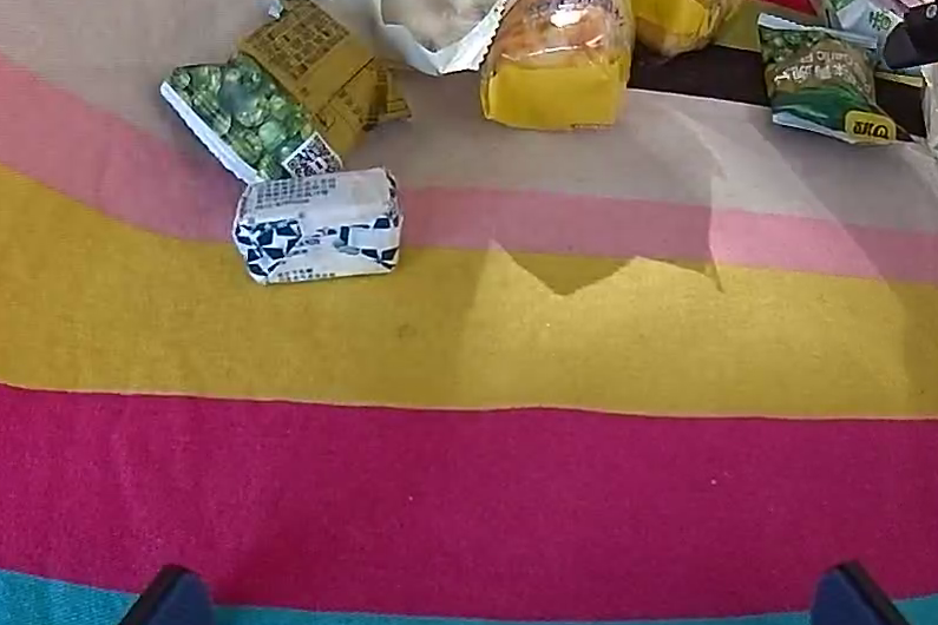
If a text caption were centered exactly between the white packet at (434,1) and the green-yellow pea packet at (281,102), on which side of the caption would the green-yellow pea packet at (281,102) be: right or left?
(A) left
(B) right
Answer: (A)
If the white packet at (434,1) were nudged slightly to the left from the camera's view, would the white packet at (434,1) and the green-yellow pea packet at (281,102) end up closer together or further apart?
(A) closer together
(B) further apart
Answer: (A)
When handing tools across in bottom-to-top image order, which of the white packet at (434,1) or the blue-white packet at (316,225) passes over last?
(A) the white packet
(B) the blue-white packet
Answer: (A)
